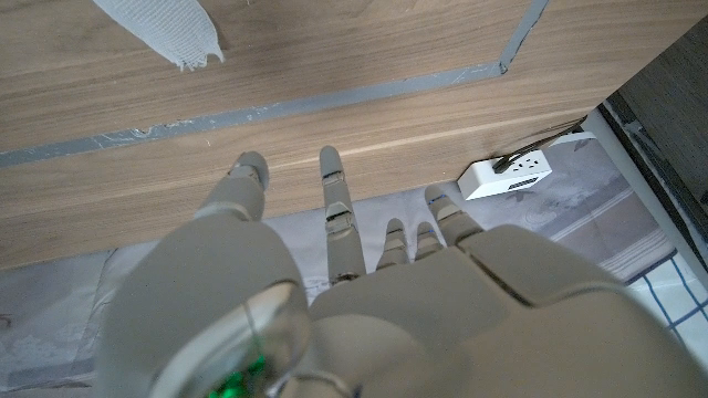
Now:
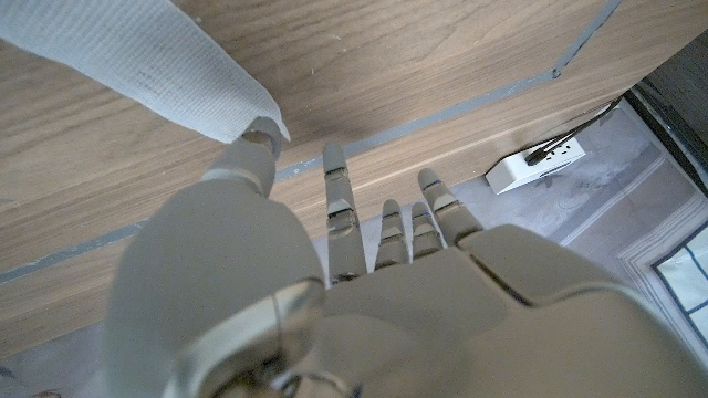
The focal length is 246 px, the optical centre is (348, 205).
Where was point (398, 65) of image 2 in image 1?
[333, 17]
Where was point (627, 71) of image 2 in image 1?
[584, 87]
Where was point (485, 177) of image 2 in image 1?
[457, 182]
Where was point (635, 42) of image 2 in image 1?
[581, 53]
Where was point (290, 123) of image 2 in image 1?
[235, 56]
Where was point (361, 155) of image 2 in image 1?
[315, 116]
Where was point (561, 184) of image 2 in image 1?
[531, 200]
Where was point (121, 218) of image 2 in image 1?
[77, 126]
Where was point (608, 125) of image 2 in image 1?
[582, 152]
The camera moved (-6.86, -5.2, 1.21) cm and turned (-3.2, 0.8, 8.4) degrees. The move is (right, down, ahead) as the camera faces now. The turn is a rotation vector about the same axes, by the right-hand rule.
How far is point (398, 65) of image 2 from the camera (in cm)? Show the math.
Match in image 1: (333, 17)
Lens distortion: small, but non-square pixels can throw off triangulation
Depth by eye ≈ 16.9 cm
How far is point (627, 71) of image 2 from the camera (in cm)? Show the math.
Match in image 1: (584, 87)
Lens distortion: small, but non-square pixels can throw off triangulation
Depth by eye ≈ 31.0 cm
